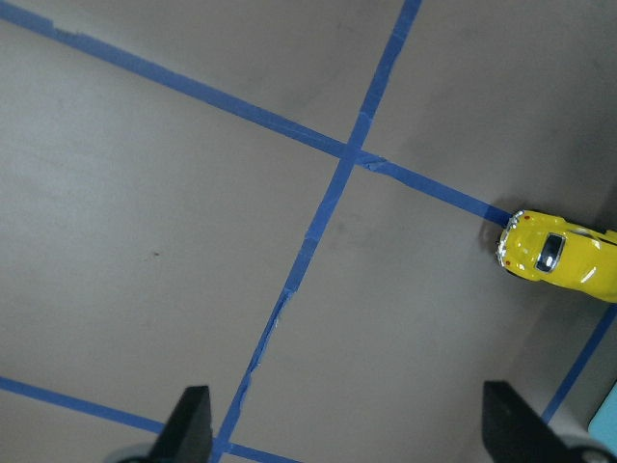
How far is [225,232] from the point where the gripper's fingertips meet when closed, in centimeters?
16.6

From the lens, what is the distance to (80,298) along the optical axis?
0.304 metres

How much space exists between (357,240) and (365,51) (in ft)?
0.400

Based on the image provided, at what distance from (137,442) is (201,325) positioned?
0.359ft

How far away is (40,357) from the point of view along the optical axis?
1.028 ft

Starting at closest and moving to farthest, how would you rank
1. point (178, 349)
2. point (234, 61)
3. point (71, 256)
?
point (234, 61)
point (71, 256)
point (178, 349)

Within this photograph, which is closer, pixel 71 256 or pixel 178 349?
pixel 71 256

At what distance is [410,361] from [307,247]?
12.1 cm

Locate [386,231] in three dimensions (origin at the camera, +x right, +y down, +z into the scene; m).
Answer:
(0.052, 0.000, 0.310)

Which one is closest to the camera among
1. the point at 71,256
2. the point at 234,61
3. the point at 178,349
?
the point at 234,61

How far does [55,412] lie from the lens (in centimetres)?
32.6

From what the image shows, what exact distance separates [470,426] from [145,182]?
1.020 ft

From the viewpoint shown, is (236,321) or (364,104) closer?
(364,104)

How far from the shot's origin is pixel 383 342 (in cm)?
33.4

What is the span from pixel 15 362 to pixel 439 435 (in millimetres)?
323

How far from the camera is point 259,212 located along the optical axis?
0.980 feet

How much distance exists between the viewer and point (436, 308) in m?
0.330

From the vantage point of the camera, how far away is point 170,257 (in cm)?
30.2

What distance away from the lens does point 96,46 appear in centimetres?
26.3

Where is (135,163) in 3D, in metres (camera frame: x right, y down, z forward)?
(-0.110, -0.043, 0.283)

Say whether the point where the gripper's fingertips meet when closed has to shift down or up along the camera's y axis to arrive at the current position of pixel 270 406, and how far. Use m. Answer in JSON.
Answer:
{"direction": "down", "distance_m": 0.075}

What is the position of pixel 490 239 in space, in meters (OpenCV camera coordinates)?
(0.128, 0.006, 0.320)

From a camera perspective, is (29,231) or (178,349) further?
(178,349)

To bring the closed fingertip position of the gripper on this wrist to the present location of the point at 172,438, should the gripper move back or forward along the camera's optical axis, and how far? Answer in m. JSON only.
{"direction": "back", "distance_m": 0.046}

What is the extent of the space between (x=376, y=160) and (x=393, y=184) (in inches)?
0.81

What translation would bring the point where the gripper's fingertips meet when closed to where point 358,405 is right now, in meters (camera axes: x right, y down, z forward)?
(0.025, 0.077, 0.187)

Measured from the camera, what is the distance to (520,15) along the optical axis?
27.9 centimetres
